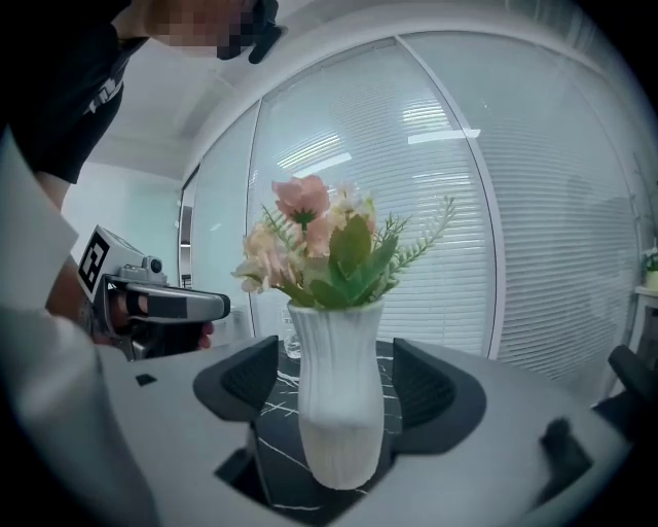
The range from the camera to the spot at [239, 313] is ninety centimetres.
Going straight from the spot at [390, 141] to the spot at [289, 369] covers eighty-five centimetres.
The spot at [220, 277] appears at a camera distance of one hundred two centimetres.
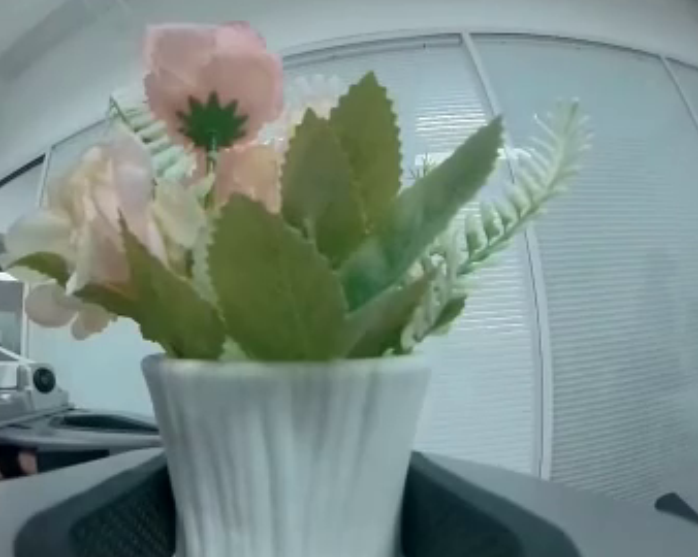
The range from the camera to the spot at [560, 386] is eighty-eight centimetres.
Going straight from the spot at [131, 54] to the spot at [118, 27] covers forty-four centimetres.
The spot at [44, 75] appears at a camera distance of one hundred forty-four centimetres.
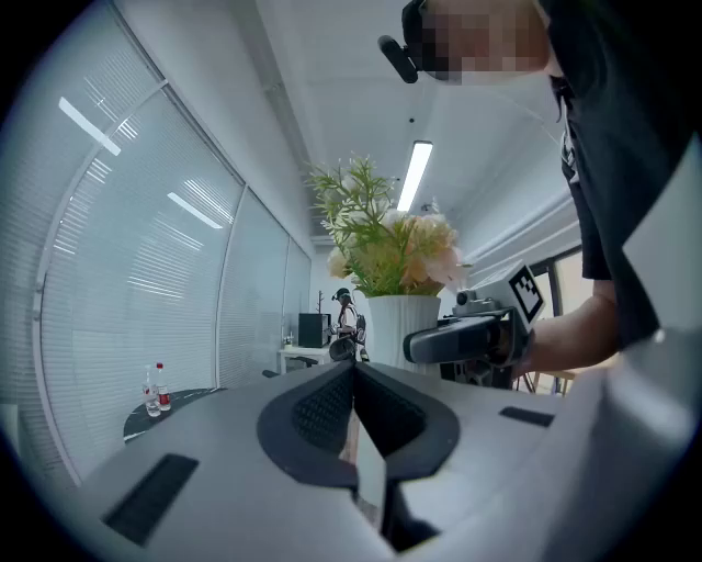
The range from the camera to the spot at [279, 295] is two hundred two centimetres.
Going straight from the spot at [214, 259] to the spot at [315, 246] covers two hundred sixty-five centimetres.
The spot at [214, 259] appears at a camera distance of one hundred two centimetres.
